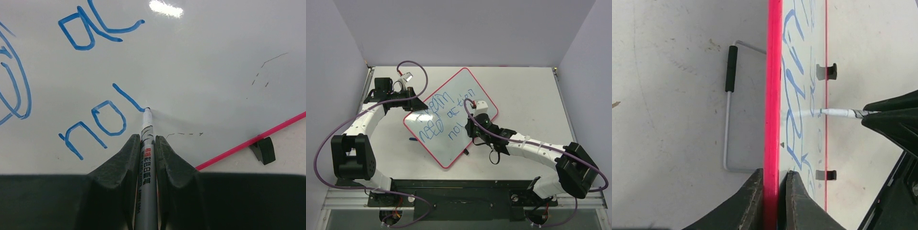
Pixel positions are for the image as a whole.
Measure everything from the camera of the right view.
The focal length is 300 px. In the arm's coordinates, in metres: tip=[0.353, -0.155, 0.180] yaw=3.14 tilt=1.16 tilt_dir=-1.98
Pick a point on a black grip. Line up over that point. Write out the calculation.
Black grip: at (732, 69)
Spot straight below the gripper: (658, 176)
Error right in the picture ≈ 0.074 m
Error up in the picture ≈ 0.122 m
Picture right, in the arm's axes = (cos(yaw), sin(yaw)) = (cos(3.14), sin(3.14)) = (-1.000, 0.002)
Picture up, in the arm's axes = (-sin(yaw), cos(yaw)) = (-0.002, -1.000)
Move = error right × picture right + error up × picture up = 0.074 × (-1.000, 0.002) + 0.122 × (-0.002, -1.000) = (-0.074, -0.122) m
Goal = tip + move = (0.353, -0.155) + (-0.074, -0.122) = (0.279, -0.277) m
Distance to move = √((-0.074)² + (-0.122)²) = 0.143 m
Lined up already (within 0.02 m)? 0.143 ≥ 0.02, so no
